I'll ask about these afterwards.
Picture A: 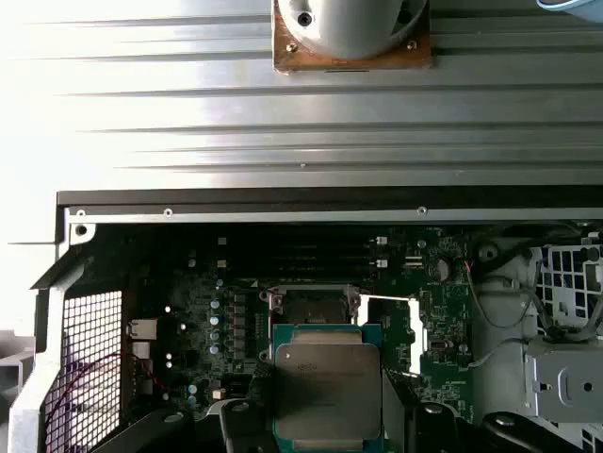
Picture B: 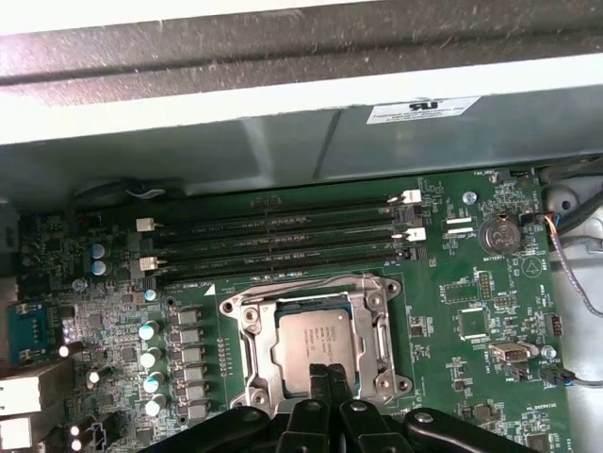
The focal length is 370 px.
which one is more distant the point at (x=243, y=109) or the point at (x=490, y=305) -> The point at (x=490, y=305)
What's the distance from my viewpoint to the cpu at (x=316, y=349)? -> Approximately 204 millimeters
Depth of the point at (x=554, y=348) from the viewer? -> Approximately 216 millimeters
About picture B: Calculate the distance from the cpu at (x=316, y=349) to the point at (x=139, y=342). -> Approximately 100 millimeters
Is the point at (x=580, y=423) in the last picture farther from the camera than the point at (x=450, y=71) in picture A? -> No
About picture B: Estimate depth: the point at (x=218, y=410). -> Approximately 208 millimeters
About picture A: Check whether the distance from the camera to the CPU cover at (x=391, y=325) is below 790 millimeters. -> Yes
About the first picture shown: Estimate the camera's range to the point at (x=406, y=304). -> Approximately 342 millimeters
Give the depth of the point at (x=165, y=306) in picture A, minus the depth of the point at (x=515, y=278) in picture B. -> 130 millimeters
